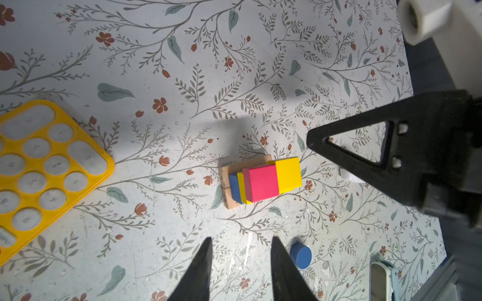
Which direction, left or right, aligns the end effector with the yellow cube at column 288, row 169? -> right
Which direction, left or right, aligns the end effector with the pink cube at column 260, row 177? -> right
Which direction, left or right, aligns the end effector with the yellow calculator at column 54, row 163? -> left
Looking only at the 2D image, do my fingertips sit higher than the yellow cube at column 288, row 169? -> no
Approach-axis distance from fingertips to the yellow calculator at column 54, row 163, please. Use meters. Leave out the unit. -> 0.069
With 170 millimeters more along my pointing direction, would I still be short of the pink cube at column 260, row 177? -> no
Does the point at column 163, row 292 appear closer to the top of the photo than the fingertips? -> no
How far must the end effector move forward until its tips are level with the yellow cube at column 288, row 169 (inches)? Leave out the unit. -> 3.3
